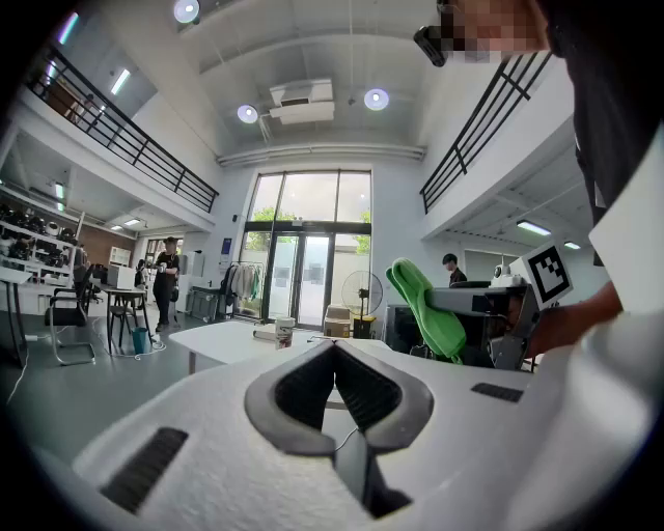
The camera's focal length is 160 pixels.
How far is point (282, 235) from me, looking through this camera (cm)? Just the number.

409.7

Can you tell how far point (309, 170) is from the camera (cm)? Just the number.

436.9

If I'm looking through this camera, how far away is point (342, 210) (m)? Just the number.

4.067

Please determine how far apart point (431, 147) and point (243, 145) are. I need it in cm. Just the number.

576.7

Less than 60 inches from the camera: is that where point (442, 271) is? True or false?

false

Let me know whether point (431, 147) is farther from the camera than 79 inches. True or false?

true

